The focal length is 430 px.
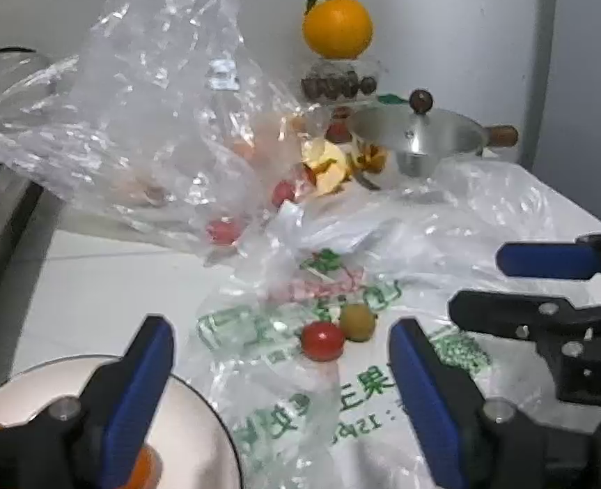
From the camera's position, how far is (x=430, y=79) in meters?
0.749

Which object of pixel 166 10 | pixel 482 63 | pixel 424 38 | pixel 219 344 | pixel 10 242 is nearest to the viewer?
pixel 219 344

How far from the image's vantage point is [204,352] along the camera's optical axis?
27.6 centimetres

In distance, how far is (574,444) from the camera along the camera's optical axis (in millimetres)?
69

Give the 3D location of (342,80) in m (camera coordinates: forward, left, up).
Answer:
(0.572, -0.061, 0.231)

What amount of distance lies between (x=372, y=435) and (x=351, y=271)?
0.422 ft

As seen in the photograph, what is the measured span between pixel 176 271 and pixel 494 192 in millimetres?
280

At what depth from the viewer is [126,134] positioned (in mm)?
324

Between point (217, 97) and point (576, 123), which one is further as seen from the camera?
point (576, 123)

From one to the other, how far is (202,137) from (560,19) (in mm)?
590

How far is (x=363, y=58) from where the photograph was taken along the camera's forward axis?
0.563 meters

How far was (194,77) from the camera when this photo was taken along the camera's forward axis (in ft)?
1.135

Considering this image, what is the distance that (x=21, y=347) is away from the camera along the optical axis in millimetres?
279

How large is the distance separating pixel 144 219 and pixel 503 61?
80.3cm

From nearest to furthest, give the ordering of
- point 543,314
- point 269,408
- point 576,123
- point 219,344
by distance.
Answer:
1. point 543,314
2. point 269,408
3. point 219,344
4. point 576,123

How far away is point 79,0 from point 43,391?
0.529 meters

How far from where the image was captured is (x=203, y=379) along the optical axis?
0.848 ft

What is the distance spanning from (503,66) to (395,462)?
856mm

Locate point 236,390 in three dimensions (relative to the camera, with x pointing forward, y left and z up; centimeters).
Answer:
(25.3, 3.9, -9.1)

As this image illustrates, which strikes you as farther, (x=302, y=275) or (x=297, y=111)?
(x=297, y=111)

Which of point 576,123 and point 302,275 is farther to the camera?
point 576,123

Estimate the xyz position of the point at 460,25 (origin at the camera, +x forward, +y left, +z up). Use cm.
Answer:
(70.7, -31.7, 41.6)

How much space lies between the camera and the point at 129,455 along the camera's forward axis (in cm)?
8.0
